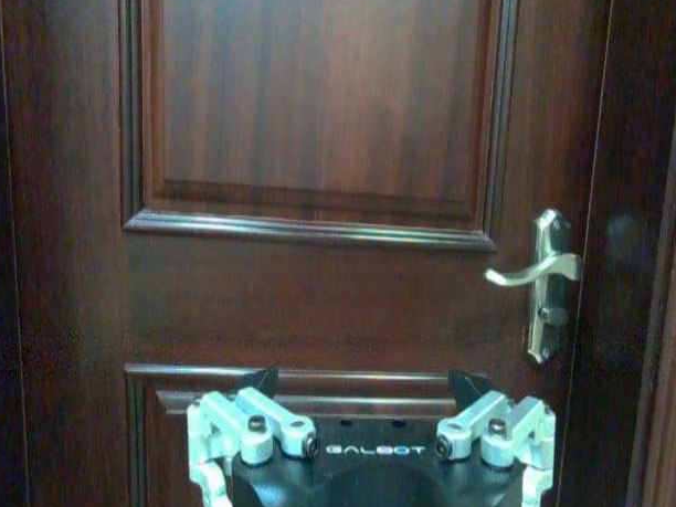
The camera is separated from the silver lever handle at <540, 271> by 39.1 cm.
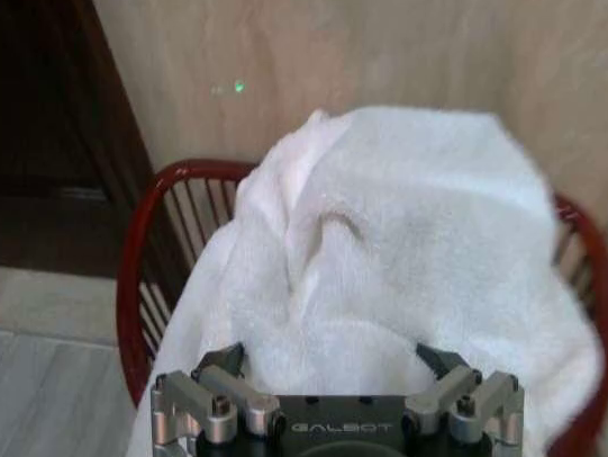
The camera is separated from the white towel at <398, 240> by 19.1 cm.
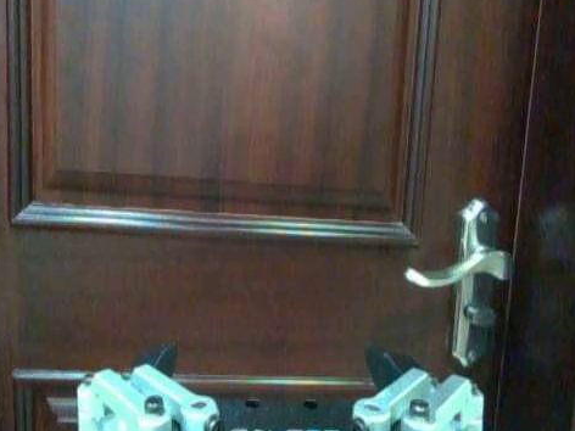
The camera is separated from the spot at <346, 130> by 41.3 cm.
